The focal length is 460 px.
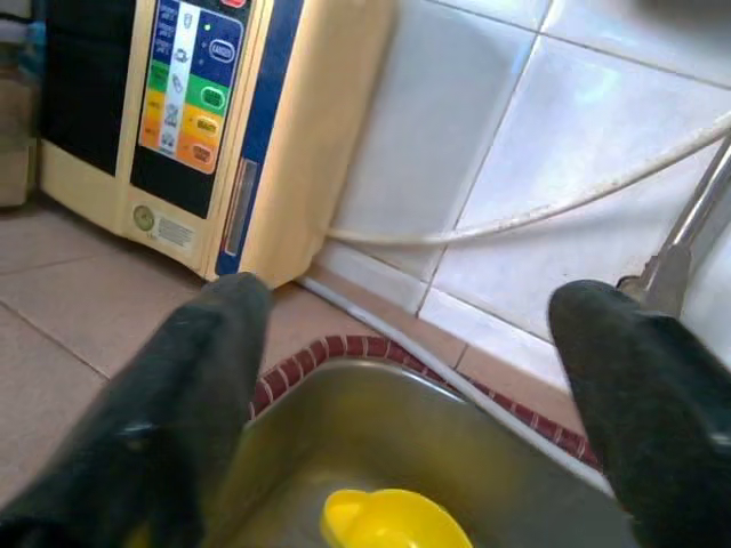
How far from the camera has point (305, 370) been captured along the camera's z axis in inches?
12.86

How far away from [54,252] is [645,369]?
386mm

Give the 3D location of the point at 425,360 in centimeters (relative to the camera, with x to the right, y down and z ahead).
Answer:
(5.0, 7.6, 37.6)

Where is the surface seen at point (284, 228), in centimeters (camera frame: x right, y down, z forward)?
(-5.8, -2.9, 33.3)

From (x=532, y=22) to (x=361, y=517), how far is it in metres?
0.425

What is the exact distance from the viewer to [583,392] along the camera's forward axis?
0.289ft

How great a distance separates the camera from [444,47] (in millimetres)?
406

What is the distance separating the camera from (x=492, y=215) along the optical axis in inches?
16.36

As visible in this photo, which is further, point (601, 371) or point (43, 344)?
point (43, 344)

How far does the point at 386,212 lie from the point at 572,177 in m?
0.169

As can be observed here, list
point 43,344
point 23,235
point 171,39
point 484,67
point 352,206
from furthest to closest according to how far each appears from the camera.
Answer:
point 352,206 > point 484,67 > point 23,235 > point 171,39 > point 43,344

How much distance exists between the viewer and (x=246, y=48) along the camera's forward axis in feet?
0.926

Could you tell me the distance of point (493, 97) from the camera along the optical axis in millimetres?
399

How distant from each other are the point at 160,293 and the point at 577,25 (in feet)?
1.280

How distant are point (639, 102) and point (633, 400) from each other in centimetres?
37.2

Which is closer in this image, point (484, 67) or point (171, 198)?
point (171, 198)

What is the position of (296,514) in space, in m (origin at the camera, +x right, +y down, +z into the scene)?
(-0.054, 0.197, 0.364)

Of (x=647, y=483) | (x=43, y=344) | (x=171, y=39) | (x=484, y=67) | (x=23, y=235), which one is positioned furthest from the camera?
(x=484, y=67)

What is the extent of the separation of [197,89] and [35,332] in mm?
177

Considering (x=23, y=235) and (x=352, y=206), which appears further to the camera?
(x=352, y=206)

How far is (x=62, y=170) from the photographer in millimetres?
353

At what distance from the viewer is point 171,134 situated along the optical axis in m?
0.312

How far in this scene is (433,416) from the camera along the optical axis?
0.376 meters
